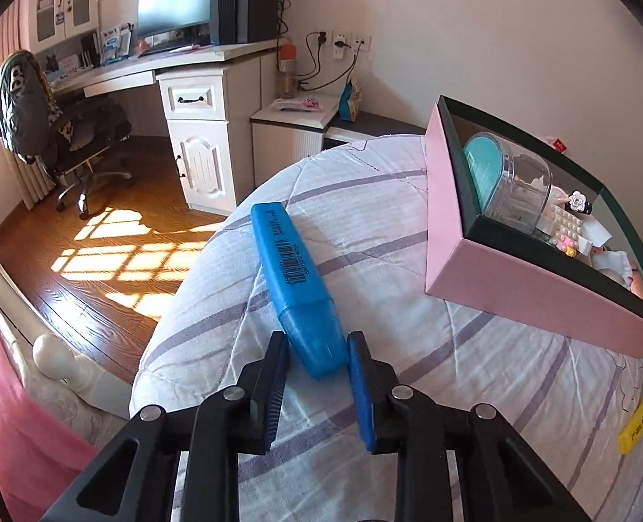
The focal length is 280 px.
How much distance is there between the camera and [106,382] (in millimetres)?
315

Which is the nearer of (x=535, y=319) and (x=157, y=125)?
(x=535, y=319)

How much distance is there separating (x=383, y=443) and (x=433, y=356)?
0.234ft

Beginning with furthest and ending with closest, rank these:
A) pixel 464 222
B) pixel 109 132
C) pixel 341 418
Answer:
pixel 109 132 > pixel 464 222 > pixel 341 418

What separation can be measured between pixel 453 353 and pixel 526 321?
0.220ft

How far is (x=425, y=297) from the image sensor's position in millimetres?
146

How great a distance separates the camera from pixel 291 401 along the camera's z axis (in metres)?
0.103

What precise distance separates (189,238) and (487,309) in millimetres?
1183

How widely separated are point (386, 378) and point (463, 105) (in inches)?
12.15

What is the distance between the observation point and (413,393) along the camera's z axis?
0.074 meters

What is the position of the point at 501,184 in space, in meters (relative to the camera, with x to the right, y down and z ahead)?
(0.079, -0.034, 0.101)

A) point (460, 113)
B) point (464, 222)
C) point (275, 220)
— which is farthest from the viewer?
point (460, 113)

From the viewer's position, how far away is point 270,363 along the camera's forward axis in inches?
3.63

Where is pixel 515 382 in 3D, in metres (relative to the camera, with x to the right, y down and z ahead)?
(0.106, 0.065, 0.114)

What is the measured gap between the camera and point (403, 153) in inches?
9.97

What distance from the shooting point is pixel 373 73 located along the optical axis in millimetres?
1044

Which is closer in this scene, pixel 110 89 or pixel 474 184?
pixel 474 184

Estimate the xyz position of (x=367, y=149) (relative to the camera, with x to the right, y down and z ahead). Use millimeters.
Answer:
(44, -106, 248)

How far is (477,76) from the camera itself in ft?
2.940

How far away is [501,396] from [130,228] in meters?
1.451

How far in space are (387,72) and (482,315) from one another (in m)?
1.263

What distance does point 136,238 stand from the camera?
42.68 inches

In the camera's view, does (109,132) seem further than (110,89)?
Yes
